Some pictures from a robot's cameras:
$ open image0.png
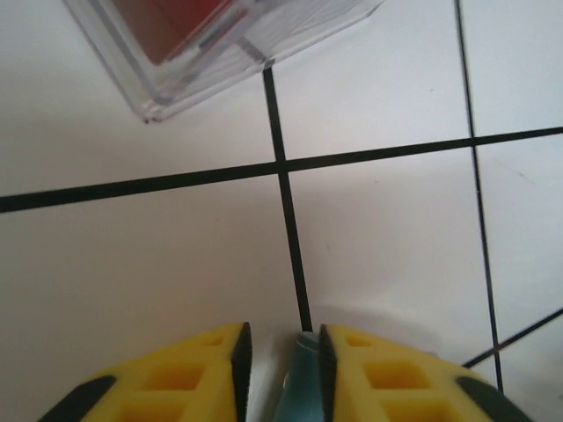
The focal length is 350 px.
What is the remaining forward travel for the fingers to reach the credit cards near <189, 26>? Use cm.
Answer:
Around 2.0 cm
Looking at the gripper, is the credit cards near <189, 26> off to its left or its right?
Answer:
Left
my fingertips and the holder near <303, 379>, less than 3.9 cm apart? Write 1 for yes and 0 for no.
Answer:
1
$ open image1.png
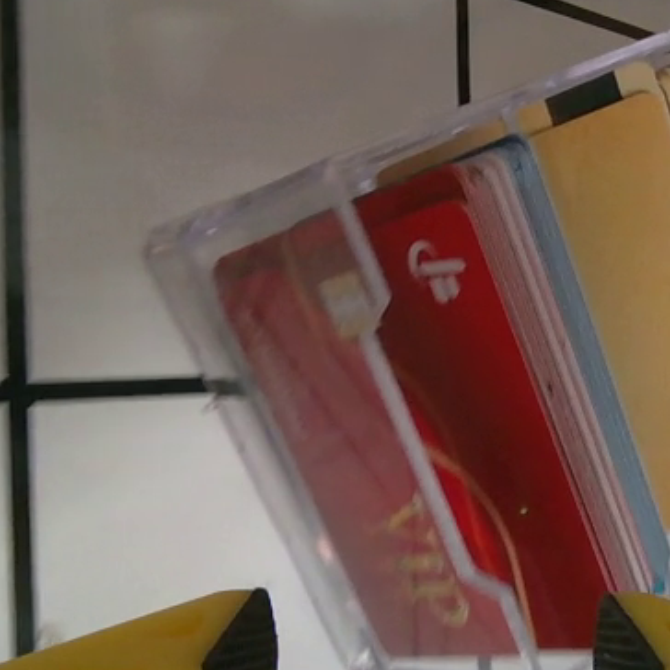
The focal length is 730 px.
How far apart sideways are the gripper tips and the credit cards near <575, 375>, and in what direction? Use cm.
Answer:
Right 2.4 cm
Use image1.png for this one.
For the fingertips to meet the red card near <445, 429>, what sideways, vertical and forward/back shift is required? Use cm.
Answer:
Right 0.2 cm, up 0.7 cm and forward 3.6 cm
